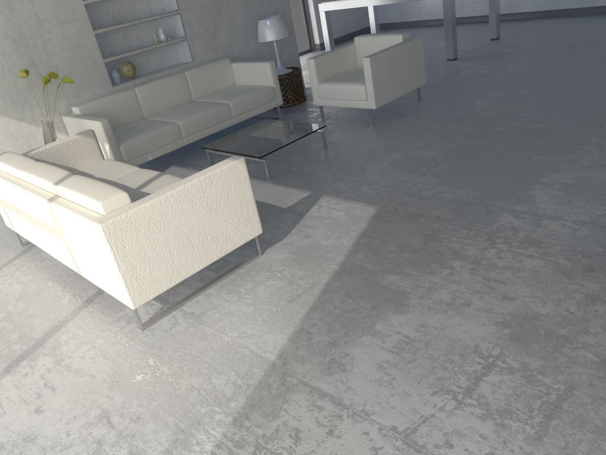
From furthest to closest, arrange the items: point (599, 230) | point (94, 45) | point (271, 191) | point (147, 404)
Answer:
point (94, 45)
point (271, 191)
point (599, 230)
point (147, 404)

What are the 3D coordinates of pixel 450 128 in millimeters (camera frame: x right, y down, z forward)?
(1178, -790, 4205)

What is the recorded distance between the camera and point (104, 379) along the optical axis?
223cm

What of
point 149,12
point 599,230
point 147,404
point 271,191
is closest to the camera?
point 147,404

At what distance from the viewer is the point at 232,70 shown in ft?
18.2

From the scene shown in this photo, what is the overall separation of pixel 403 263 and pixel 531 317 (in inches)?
26.7

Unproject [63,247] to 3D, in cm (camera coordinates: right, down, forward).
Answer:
(-127, 11, 278)

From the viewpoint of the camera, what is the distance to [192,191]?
8.07ft

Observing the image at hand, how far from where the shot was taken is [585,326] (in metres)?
1.97

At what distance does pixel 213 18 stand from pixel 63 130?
1982 millimetres

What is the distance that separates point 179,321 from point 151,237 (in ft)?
1.44

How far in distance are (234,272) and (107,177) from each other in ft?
4.22

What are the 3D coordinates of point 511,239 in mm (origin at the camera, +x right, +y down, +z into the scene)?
(1031, 57, 2602)

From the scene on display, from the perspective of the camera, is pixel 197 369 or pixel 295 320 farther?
pixel 295 320

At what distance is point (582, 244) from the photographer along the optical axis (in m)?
2.45

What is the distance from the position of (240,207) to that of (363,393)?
119 centimetres

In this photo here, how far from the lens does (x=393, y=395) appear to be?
6.07 ft

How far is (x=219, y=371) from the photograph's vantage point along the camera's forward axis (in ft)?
6.99

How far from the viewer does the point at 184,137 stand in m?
4.62

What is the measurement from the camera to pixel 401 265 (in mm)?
2577

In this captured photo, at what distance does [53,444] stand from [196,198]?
116 cm

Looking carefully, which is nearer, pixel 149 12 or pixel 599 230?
pixel 599 230

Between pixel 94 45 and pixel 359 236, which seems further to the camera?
pixel 94 45
